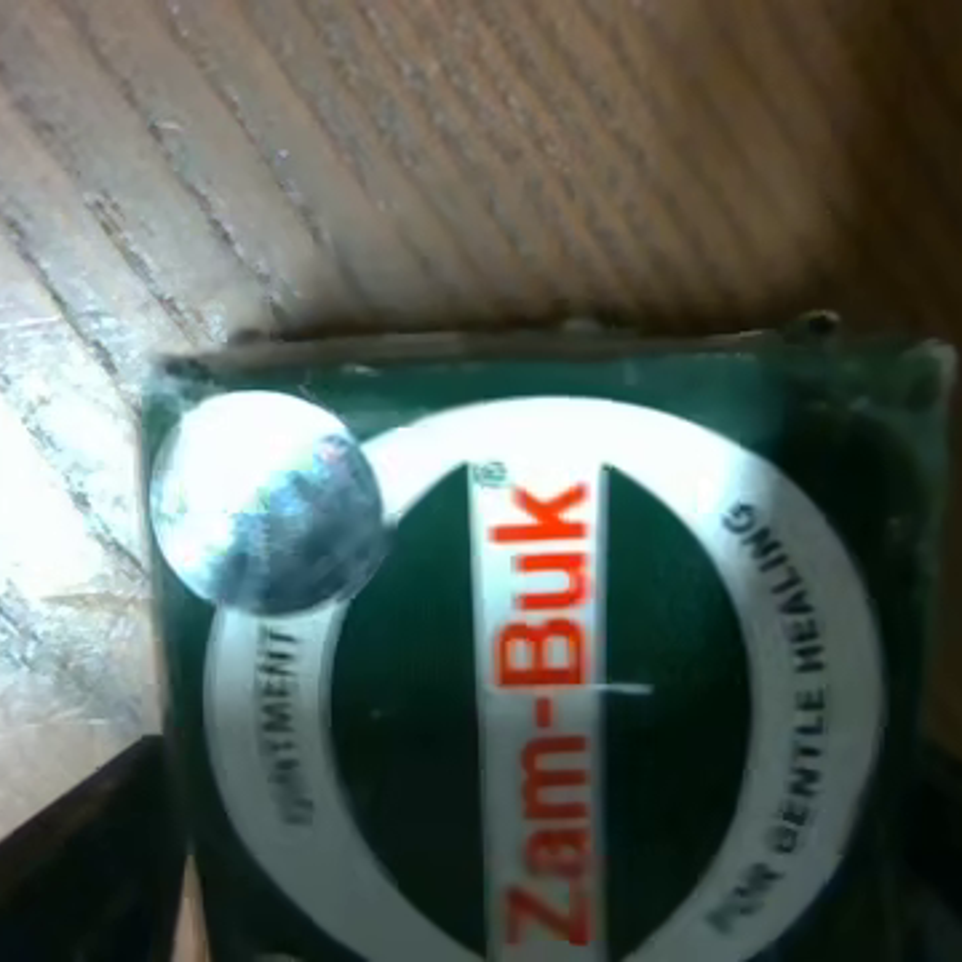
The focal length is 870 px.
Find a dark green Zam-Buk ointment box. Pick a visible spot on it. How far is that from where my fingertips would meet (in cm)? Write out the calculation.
Where the fingertips would meet: pixel (473, 795), depth ≈ 9.5 cm
Dark green Zam-Buk ointment box: pixel (546, 551), depth ≈ 6.7 cm
Ahead = object depth - fingertip depth = 6.7 - 9.5 = -2.8 cm
Right of the fingertips ≈ 0.6 cm
Down from the fingertips ≈ -2.9 cm
Total distance = √(ahead² + right² + down²) = √((-2.8)² + 0.6² + (-2.9)²) = 4.1 cm
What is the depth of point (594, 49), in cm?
8.0
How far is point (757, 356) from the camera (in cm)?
6.6
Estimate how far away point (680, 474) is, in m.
0.07
